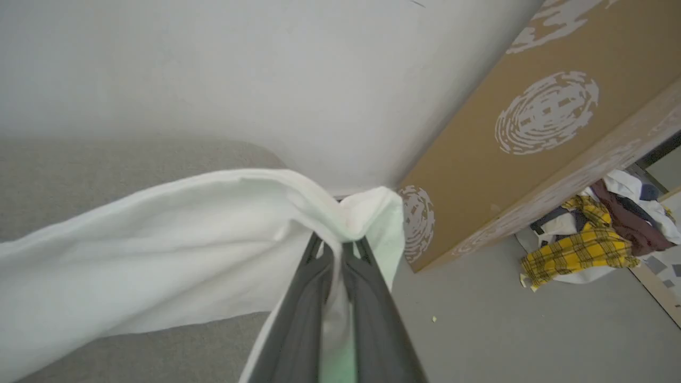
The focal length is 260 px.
What is the depth value of the surface at (420, 23), in cm? Answer in a sentence.
=> Judging by eye, the surface at (420, 23) is 45.7 cm from the camera.
Give the depth of the surface at (609, 25) relative to the camera. Report lengths in cm. Answer in a sentence.
=> Looking through the camera, the surface at (609, 25) is about 36.1 cm away.
Answer this for the image: the surface at (305, 129) closer to the camera than the surface at (360, 153)? Reply YES or NO.
=> YES
Is the surface at (335, 149) more than 40 cm from where the picture was taken? Reply YES or NO.
=> YES
Pick the nearer of the surface at (195, 47) and the surface at (393, 24). Answer in a sentence.
=> Comparing the surface at (195, 47) and the surface at (393, 24), the smaller distance from the camera belongs to the surface at (195, 47).
